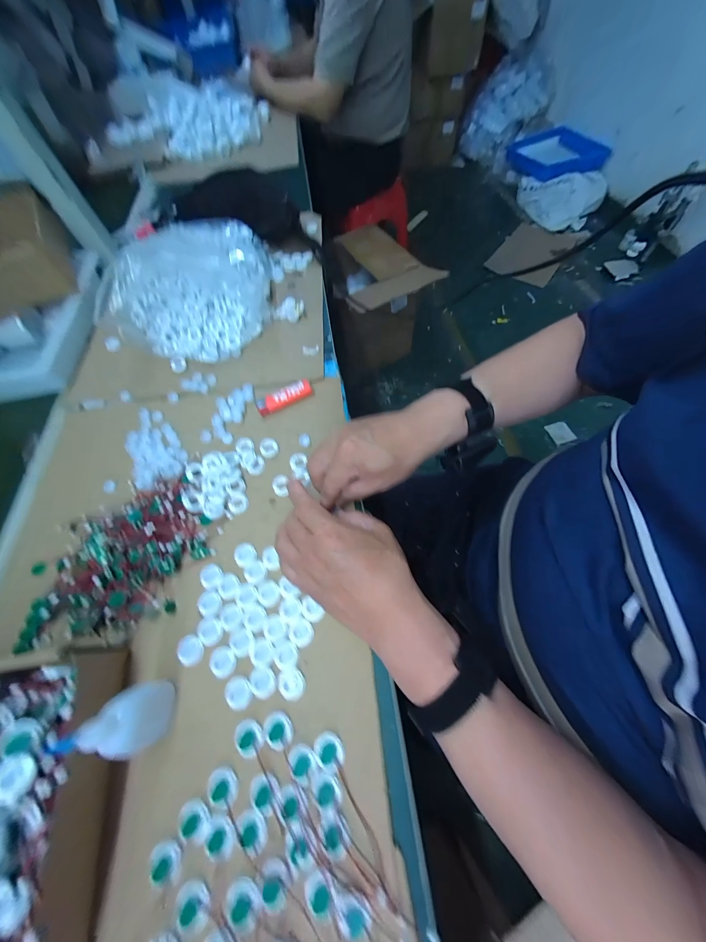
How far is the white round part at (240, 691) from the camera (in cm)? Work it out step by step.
Opposite edges: (238, 675), (238, 711)
Real size ≈ 3.2 cm
Size in the image = 711 − 675 = 36 px
Focal length ≈ 300 px
Distance from the camera = focal length × real size / size in the image = 300 × 3.2 / 36 = 26.7 cm
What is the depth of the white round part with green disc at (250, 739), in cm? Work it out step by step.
Opposite edges: (249, 718), (249, 758)
Real size ≈ 3.4 cm
Size in the image = 758 − 718 = 40 px
Distance from the camera = focal length × real size / size in the image = 300 × 3.4 / 40 = 25.5 cm
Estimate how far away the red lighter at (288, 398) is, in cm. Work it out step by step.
Opposite edges: (256, 407), (313, 388)
Real size ≈ 8.5 cm
Size in the image = √((313 − 256)² + (407 − 388)²) = 60 px
Distance from the camera = focal length × real size / size in the image = 300 × 8.5 / 60 = 42.5 cm
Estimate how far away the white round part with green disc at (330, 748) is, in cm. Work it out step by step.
Opposite edges: (328, 731), (328, 768)
Real size ≈ 3.2 cm
Size in the image = 768 − 731 = 37 px
Distance from the camera = focal length × real size / size in the image = 300 × 3.2 / 37 = 25.9 cm
